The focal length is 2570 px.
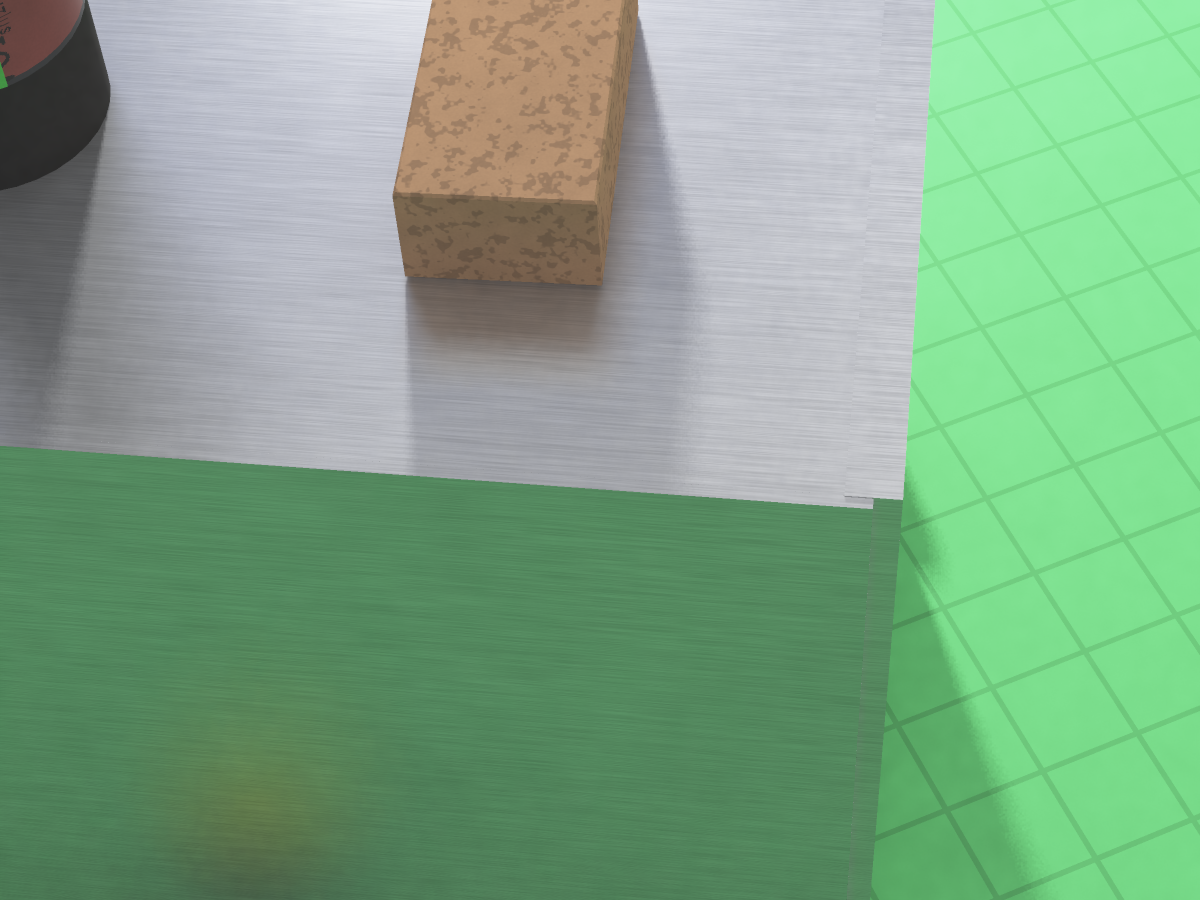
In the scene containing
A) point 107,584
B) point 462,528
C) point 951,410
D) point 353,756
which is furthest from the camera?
point 951,410

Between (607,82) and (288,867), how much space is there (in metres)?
0.323

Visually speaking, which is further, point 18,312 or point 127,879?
point 127,879

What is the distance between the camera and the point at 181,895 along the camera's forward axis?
37.15 inches

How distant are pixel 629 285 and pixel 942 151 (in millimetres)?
530

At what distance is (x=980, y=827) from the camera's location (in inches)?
40.35

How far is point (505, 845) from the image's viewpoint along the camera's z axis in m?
0.882

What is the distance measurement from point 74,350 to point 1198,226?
2.107 ft

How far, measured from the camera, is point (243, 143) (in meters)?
0.797

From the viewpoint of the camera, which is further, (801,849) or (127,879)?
(127,879)

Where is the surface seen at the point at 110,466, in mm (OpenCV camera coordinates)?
(-139, 5, 730)

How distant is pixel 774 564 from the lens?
728 mm

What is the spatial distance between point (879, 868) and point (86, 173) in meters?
0.431

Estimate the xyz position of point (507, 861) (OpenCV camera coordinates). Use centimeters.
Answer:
(-3.2, 14.3, 89.1)

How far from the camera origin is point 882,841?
1.023 metres

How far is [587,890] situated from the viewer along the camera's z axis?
901mm

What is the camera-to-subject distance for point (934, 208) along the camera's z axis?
1228 millimetres
